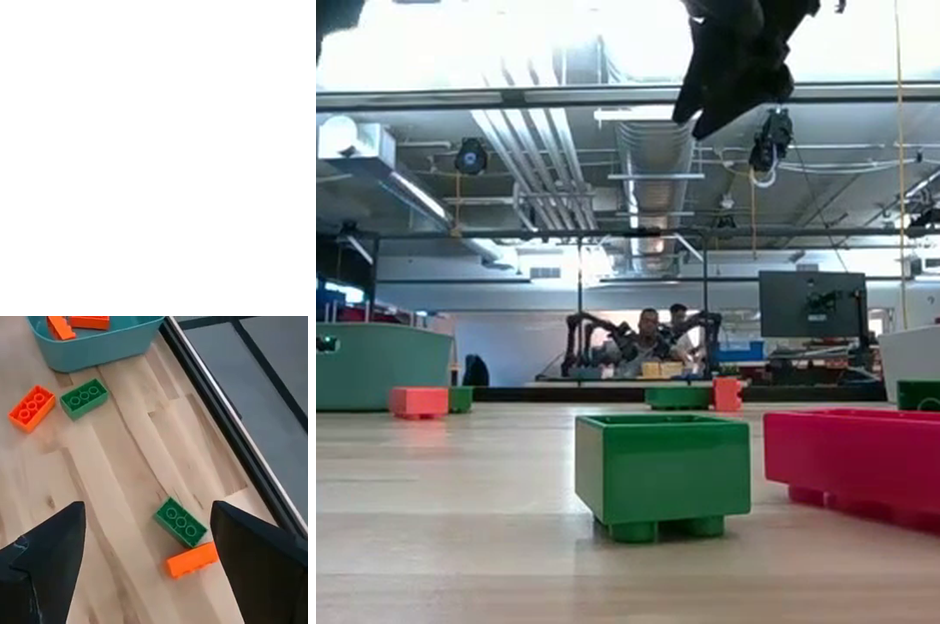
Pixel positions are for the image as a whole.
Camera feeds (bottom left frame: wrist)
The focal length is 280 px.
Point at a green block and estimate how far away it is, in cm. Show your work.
Location: (180, 521)
Endpoints: (160, 505), (199, 540)
Apparent span = √((199 − 160)² + (540 − 505)²) = 52 px
Real span ≈ 6.4 cm
Depth = focal length × real span ÷ apparent span = 280 × 6.4 ÷ 52 = 34.5 cm
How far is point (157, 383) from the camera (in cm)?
45.3
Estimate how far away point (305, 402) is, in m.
1.595
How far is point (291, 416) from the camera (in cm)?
154.2
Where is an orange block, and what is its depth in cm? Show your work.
Location: (191, 560)
Endpoints: (187, 551), (195, 570)
Apparent span = √((195 − 187)² + (570 − 551)²) = 21 px
Real span ≈ 2.4 cm
Depth = focal length × real span ÷ apparent span = 280 × 2.4 ÷ 21 = 32.0 cm
